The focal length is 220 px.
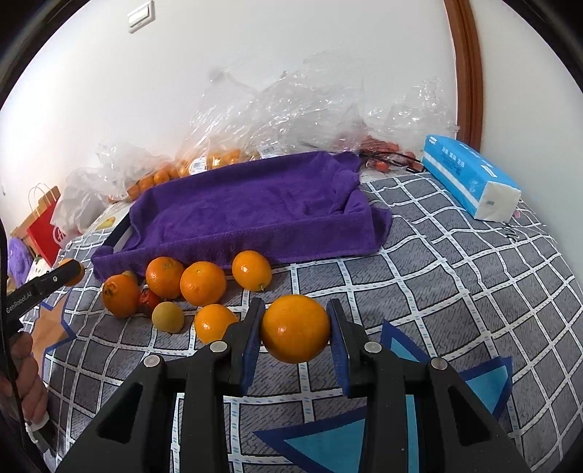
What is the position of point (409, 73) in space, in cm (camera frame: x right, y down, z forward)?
(26.5, -40.8, 35.4)

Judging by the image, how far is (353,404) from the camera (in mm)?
102

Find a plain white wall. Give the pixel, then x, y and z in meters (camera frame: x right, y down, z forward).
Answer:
(182, 91), at (-0.274, -0.378, 0.390)

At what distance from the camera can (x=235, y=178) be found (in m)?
0.352

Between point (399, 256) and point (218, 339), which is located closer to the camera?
point (218, 339)

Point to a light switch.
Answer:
[140, 14]

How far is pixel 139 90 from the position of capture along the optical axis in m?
0.366

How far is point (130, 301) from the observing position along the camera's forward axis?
6.39 inches

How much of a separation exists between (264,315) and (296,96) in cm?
36.2

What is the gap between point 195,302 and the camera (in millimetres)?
166

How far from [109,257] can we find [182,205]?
0.531ft

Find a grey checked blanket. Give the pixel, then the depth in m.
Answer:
(456,273), 0.147 m

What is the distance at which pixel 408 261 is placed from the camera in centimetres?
17.9

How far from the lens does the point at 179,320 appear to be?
0.507ft

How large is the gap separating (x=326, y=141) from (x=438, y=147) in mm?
191

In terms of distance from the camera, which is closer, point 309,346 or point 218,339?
point 309,346

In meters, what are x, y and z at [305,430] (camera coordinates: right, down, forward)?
(0.005, 0.099, 0.092)

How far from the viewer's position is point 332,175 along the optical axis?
0.273m

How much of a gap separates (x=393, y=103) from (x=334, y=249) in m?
0.443

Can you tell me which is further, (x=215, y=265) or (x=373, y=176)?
(x=373, y=176)
